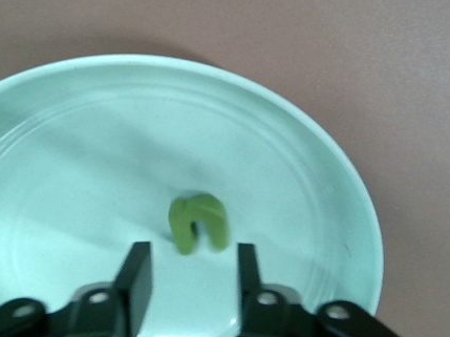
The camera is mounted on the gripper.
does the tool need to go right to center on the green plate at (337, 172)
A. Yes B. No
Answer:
A
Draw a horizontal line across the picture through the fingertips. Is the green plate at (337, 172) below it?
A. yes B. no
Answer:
B
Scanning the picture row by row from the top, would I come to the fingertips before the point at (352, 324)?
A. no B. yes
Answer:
B
